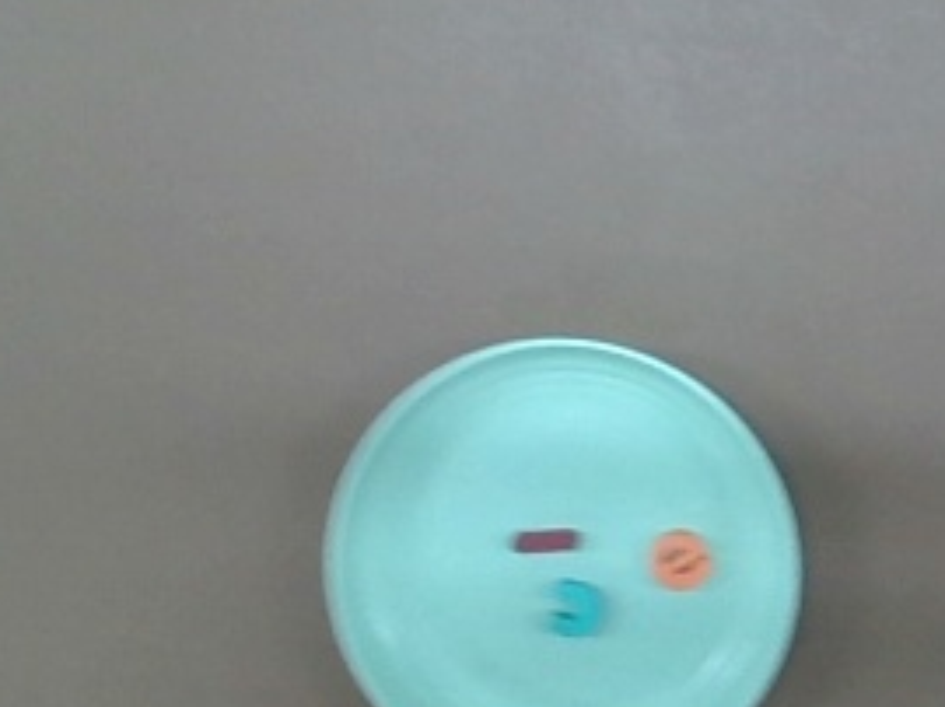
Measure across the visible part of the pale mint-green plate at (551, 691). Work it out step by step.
Real size ≈ 19.9 cm
Edge pixels: (327, 568), (799, 568)
Apparent size = 799 − 327 = 472 px
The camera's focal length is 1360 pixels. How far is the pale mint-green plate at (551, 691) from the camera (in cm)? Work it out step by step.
Depth = focal length × real size ÷ apparent size = 1360 × 19.9 ÷ 472 = 57.3 cm
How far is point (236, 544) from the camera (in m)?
0.599
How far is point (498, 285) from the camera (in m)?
0.585
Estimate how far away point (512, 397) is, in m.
0.579
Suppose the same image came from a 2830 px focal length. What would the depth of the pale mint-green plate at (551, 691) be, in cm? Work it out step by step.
Depth = focal length × real size ÷ apparent size = 2830 × 19.9 ÷ 472 = 119.3 cm
